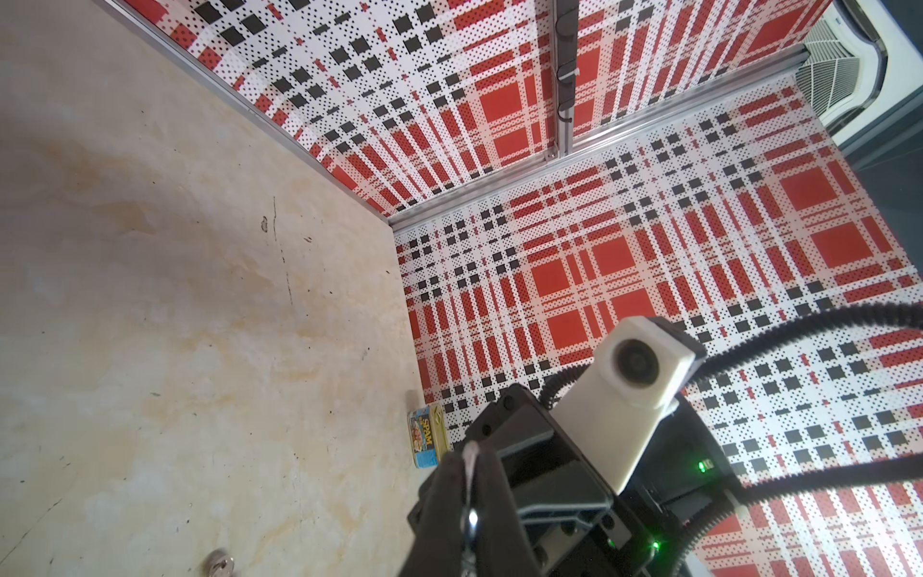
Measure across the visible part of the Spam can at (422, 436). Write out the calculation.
True span: about 6.6 cm
Opposite edges: (410, 439), (446, 432)
Span in the image = sqrt((446 - 410)^2 + (439 - 432)^2) = 37 px
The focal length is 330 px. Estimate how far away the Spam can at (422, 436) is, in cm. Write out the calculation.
Depth = focal length * true span / span in the image = 330 * 6.6 / 37 = 58.9 cm
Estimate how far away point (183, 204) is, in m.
0.322
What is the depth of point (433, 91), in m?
0.552
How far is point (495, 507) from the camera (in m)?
0.071
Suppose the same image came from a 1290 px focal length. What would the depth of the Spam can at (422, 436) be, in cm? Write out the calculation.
Depth = focal length * true span / span in the image = 1290 * 6.6 / 37 = 230.1 cm
